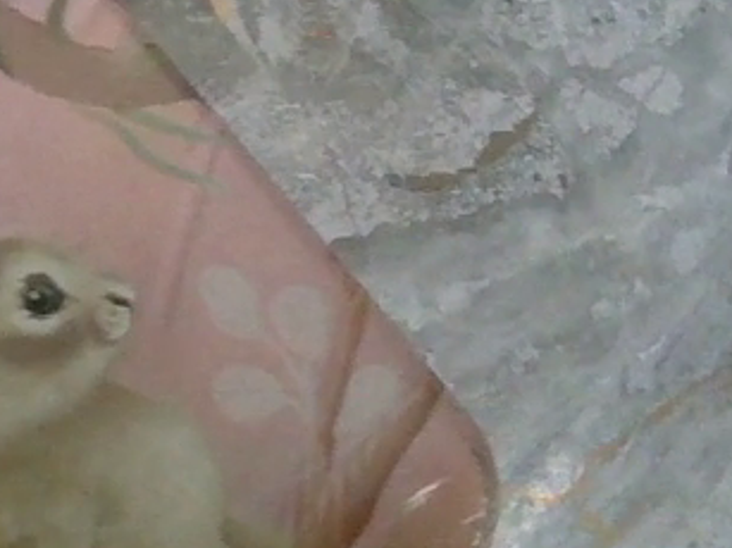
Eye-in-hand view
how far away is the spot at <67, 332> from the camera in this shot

0.096 m.

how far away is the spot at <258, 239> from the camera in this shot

0.104 m.

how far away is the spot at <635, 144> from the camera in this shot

0.224 m.

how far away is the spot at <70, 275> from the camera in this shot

0.096 m.

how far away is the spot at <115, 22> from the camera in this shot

0.100 m.

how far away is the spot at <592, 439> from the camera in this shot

0.216 m.

